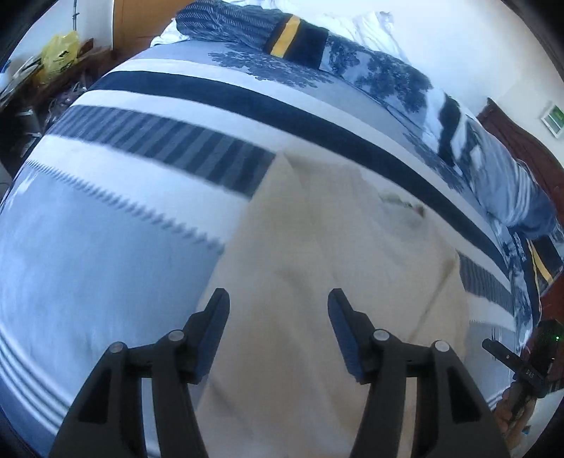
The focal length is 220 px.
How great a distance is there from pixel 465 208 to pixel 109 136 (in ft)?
2.89

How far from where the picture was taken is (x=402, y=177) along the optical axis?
0.39m

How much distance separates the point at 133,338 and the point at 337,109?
1.787ft

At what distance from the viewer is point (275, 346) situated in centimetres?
17.0

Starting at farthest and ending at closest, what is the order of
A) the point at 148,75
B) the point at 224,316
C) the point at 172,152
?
the point at 148,75
the point at 172,152
the point at 224,316

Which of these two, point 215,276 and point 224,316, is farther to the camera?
point 215,276

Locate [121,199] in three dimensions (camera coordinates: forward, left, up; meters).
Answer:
(0.198, 0.182, 0.042)

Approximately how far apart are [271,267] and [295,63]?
62.5 centimetres

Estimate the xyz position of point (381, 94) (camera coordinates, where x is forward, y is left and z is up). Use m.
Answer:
(0.537, -0.332, 0.461)

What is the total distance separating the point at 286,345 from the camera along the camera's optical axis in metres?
0.17

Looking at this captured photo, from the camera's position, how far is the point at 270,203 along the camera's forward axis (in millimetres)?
243

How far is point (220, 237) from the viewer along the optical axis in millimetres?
218

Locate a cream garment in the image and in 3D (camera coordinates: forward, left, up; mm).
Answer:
(335, 282), at (228, -60, -50)

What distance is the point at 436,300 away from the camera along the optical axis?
0.26 metres

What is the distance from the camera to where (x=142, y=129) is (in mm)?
252

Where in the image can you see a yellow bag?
(58, 56)

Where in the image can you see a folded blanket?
(293,39)

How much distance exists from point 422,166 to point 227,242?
1.735 ft

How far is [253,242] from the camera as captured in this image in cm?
21.3

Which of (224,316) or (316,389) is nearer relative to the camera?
(224,316)
